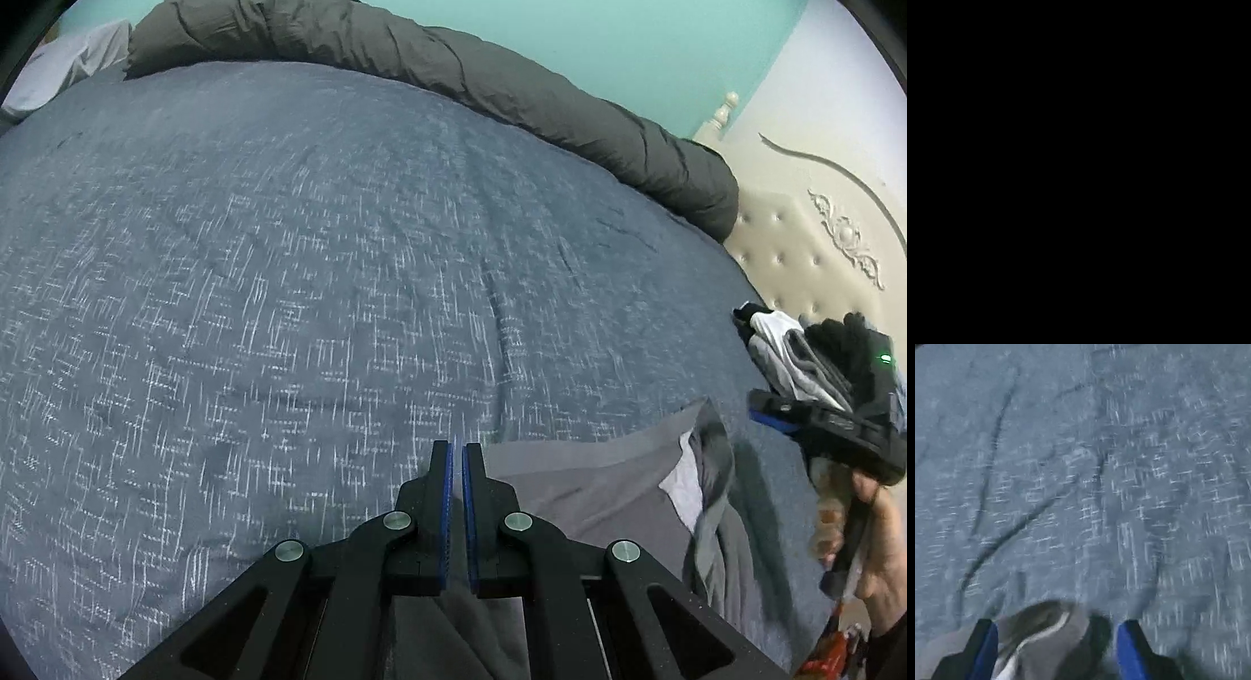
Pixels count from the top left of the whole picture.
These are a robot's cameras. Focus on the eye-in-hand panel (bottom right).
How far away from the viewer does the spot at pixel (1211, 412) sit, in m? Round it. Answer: Approx. 0.26 m.
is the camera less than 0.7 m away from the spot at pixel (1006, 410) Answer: Yes.
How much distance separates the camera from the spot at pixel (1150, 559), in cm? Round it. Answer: Approx. 20 cm.
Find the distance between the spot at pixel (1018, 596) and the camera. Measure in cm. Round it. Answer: Approx. 21 cm.
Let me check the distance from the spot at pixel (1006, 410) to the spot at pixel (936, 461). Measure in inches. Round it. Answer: Approx. 4 in.
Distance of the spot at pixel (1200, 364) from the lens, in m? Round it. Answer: Approx. 0.31 m.
